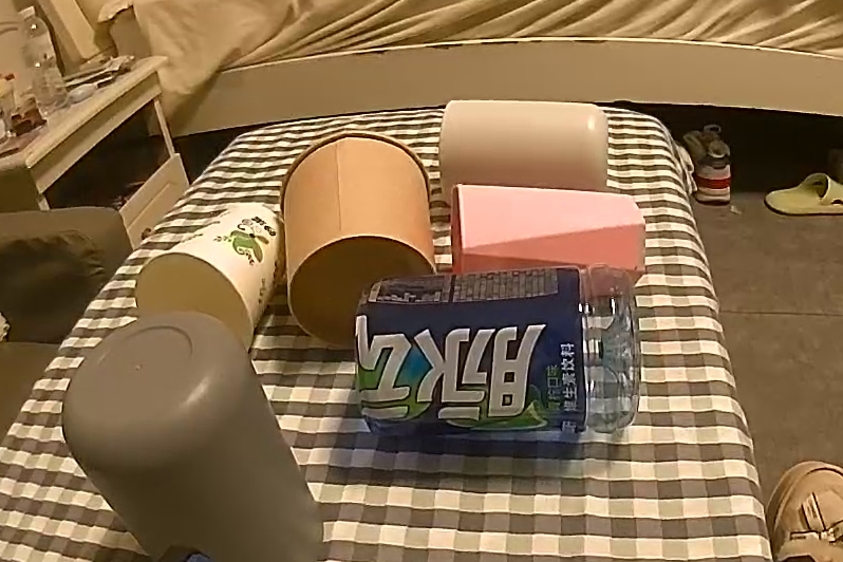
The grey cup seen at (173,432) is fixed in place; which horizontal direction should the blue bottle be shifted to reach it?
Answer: left
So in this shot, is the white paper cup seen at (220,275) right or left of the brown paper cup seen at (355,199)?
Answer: left
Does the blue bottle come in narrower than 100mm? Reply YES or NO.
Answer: YES
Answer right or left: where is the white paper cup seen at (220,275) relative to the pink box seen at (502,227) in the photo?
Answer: left
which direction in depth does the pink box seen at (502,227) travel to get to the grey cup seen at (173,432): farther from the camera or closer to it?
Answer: closer
